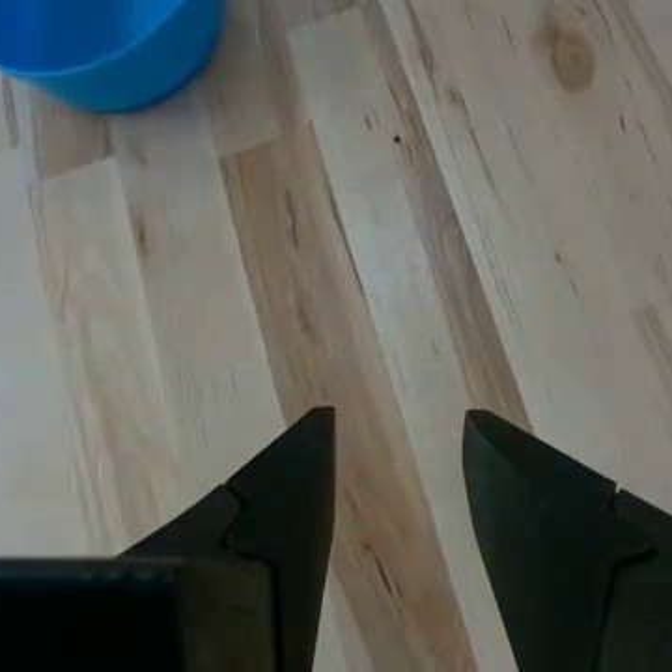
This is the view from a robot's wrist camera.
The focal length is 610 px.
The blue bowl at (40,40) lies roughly 0.29 meters from the fingertips.
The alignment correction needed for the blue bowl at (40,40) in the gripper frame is 0.16 meters left and 0.09 meters up.
